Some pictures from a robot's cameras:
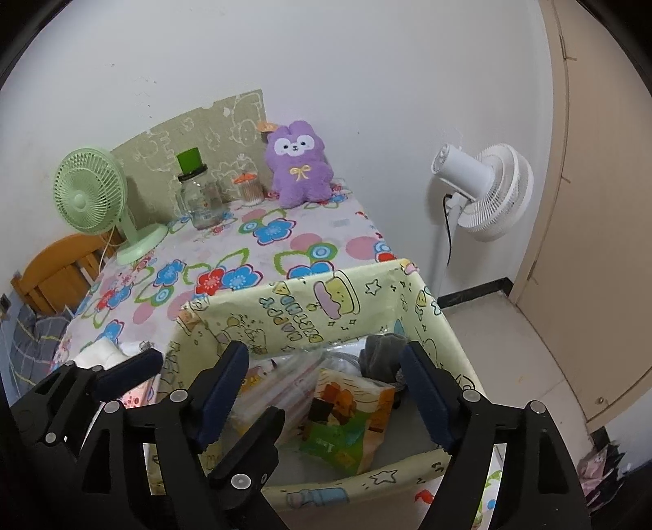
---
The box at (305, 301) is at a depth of 0.201 m.
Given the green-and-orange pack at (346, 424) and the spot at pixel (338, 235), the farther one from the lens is the spot at pixel (338, 235).
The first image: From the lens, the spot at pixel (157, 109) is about 0.427 m away.
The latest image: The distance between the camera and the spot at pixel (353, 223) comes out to 0.441 m.
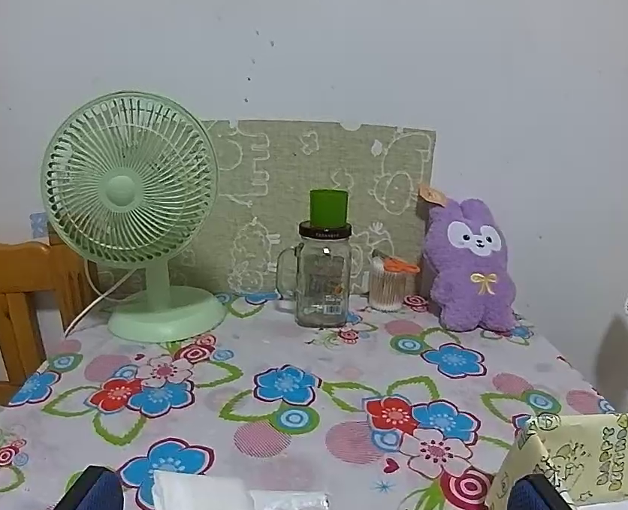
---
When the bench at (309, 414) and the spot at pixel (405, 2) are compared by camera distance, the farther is the spot at pixel (405, 2).
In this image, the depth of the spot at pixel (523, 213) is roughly 0.768 m.
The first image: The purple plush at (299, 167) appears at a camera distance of 0.496 m.
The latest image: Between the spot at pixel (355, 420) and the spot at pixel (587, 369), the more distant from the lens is the spot at pixel (587, 369).
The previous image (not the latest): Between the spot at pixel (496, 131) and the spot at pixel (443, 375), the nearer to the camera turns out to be the spot at pixel (443, 375).
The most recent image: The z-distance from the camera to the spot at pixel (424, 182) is 0.745 m.
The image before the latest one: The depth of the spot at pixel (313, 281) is 0.192 m.
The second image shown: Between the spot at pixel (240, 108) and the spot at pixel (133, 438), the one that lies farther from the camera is the spot at pixel (240, 108).
